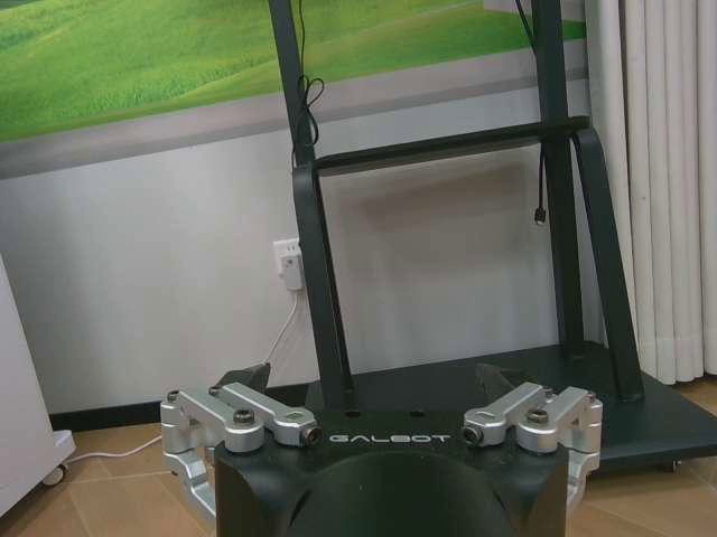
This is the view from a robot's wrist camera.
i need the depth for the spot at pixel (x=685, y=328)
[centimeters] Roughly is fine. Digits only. 91
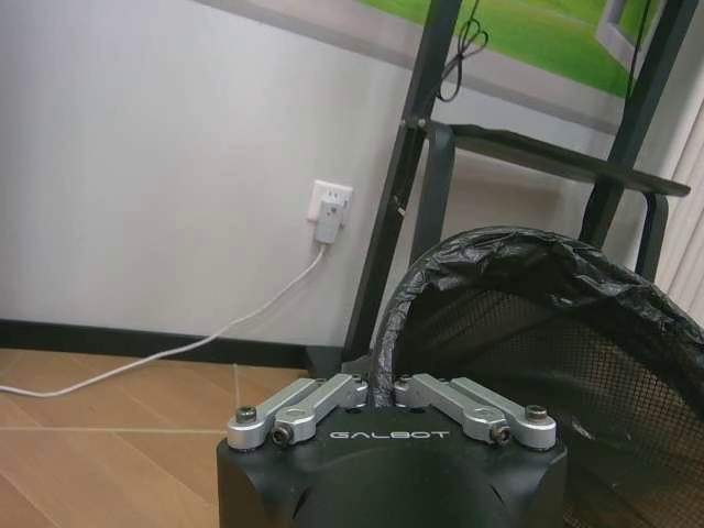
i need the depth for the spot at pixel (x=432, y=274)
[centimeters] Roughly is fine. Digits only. 24
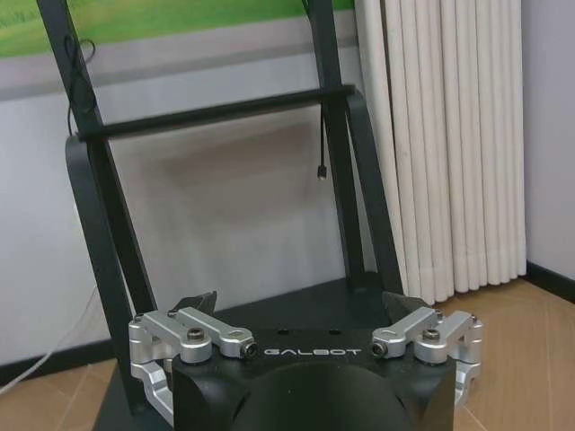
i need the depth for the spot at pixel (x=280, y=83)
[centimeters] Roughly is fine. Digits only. 88
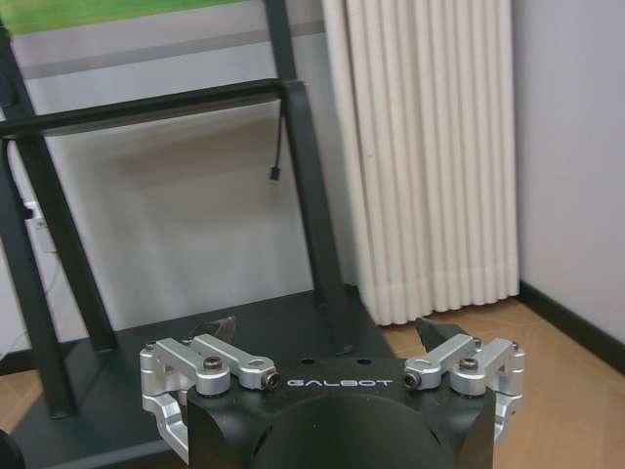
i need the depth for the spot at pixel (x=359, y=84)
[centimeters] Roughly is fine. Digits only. 76
